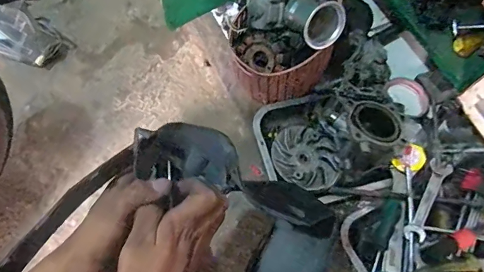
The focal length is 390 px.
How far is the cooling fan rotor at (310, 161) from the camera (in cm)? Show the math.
Edge pixels: (271, 158), (340, 159)
Actual span parallel to the image plane ≈ 11.3 cm
Apparent span = √((340 − 271)² + (159 − 158)²) = 69 px
Distance from the camera = focal length × actual span ÷ apparent span = 390 × 11.3 ÷ 69 = 63.9 cm
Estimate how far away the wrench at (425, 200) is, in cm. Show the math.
Edge pixels: (438, 160), (408, 237)
Actual span parallel to the image plane ≈ 12.8 cm
Apparent span = √((438 − 408)² + (237 − 160)²) = 83 px
Distance from the camera = focal length × actual span ÷ apparent span = 390 × 12.8 ÷ 83 = 60.1 cm
